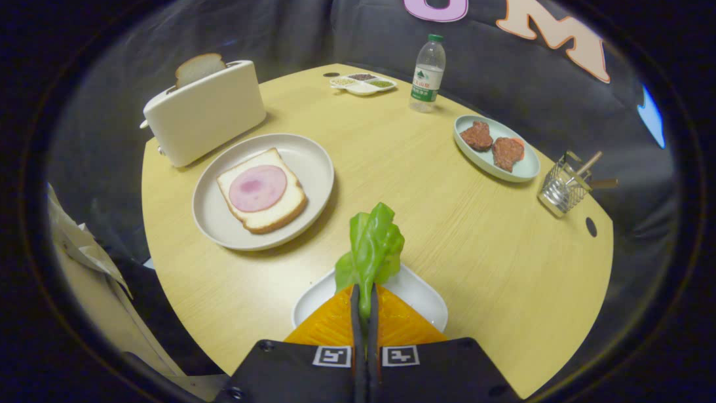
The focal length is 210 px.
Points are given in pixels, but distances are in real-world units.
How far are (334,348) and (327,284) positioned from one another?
0.153 metres

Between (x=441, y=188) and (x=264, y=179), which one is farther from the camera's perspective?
(x=441, y=188)

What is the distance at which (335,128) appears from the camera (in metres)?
0.397

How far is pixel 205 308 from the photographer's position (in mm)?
183

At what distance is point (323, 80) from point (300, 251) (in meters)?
0.604

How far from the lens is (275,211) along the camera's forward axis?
0.242m

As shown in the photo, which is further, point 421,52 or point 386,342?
point 421,52

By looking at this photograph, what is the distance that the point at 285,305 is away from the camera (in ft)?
0.654

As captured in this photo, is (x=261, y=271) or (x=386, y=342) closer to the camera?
(x=386, y=342)

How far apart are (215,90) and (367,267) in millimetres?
375

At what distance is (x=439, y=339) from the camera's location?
0.072 meters

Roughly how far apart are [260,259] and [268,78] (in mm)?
925

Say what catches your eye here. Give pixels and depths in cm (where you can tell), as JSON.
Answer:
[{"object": "wire basket", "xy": [563, 192]}, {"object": "round pink ham slice", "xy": [258, 187], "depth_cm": 25.8}, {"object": "pale green plate", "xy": [526, 168], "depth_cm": 33.3}, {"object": "water bottle", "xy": [428, 75]}, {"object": "round white plate", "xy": [310, 158], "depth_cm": 31.4}, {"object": "white toaster", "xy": [206, 113], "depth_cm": 26.7}]

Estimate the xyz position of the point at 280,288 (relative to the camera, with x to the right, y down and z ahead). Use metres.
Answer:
(-0.089, 0.111, 0.211)

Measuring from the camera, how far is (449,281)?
224mm

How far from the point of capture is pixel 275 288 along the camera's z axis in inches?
8.30

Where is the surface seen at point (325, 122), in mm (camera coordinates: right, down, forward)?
(-67, -184, 410)

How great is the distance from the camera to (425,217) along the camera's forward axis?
0.278m
